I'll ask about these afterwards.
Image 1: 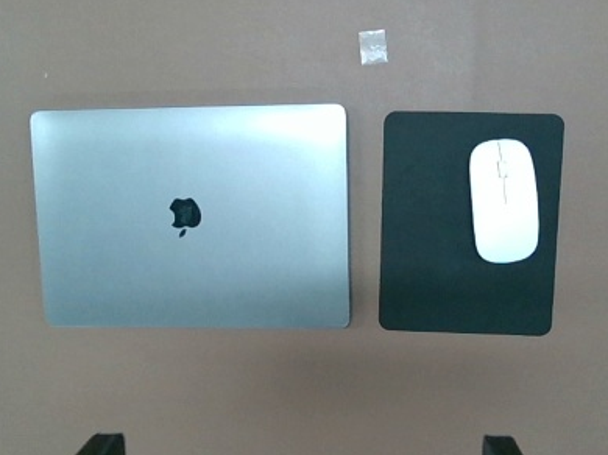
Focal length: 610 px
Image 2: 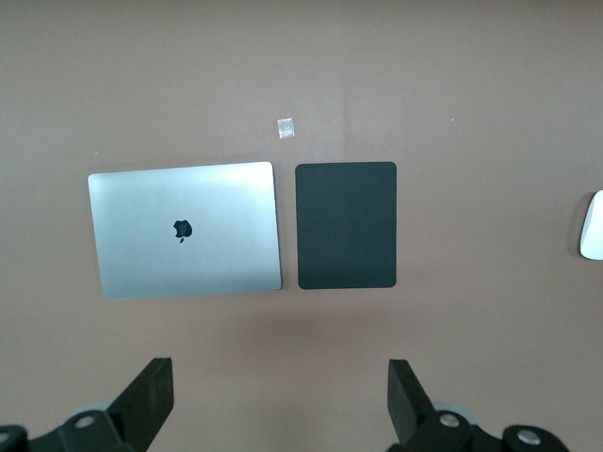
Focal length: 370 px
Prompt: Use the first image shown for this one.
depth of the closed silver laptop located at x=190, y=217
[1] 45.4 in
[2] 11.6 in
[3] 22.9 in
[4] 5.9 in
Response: 3

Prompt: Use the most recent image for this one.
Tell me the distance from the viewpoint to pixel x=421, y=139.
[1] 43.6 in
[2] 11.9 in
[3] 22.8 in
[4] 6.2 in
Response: 3

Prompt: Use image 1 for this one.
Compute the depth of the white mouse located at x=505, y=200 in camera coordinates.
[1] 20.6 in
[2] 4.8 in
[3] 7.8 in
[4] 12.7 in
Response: 1

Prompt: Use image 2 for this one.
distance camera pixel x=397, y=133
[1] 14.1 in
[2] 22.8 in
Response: 2

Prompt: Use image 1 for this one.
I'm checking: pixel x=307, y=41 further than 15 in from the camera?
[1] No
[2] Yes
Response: 2

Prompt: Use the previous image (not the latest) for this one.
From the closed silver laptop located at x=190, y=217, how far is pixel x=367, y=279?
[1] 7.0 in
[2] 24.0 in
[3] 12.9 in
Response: 1

